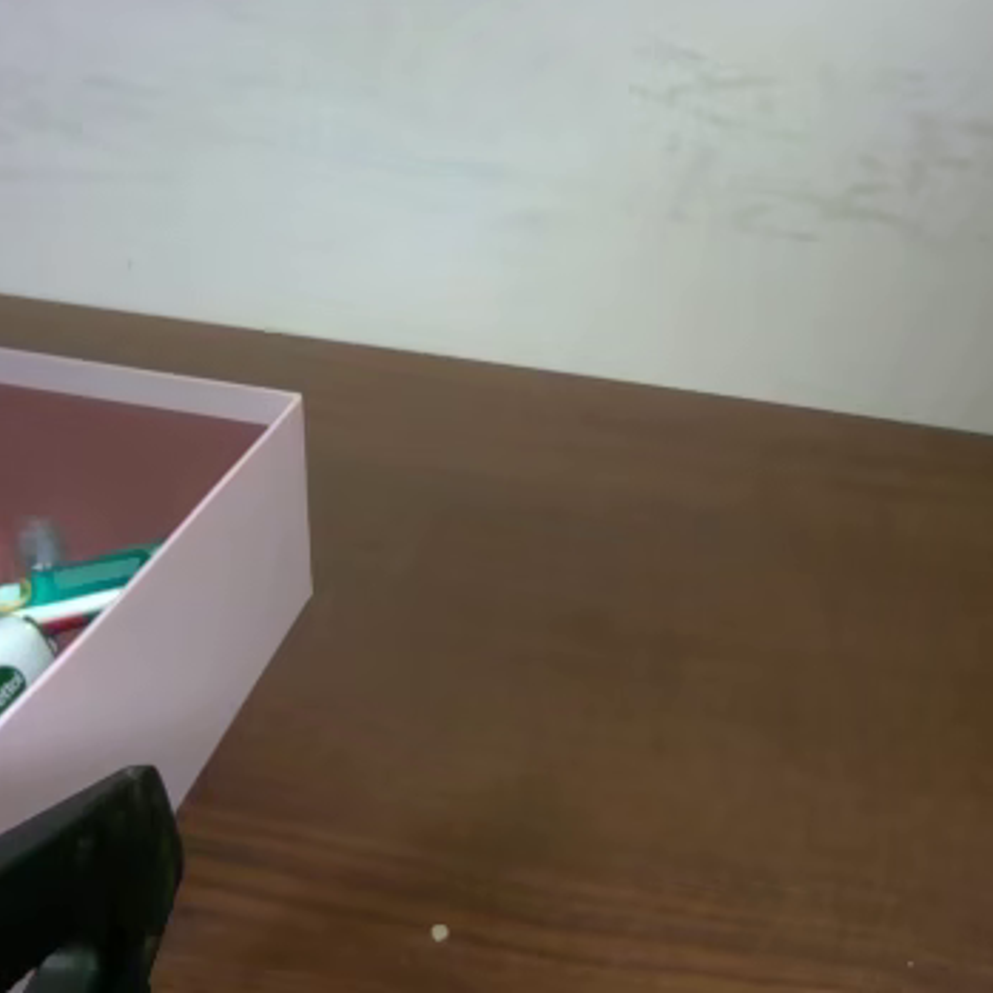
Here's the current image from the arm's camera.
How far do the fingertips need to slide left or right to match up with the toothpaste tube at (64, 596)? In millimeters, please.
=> left by 204 millimeters
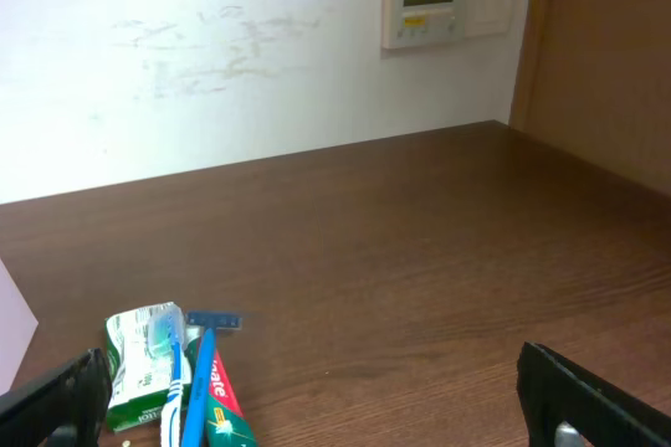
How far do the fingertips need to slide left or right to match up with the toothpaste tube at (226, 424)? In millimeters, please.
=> left by 47 millimeters
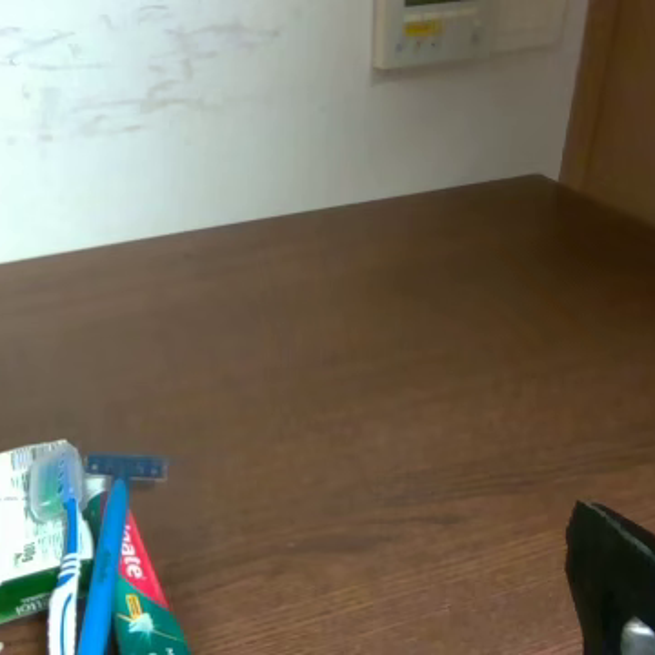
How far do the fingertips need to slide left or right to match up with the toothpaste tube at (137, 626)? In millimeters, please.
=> left by 48 millimeters
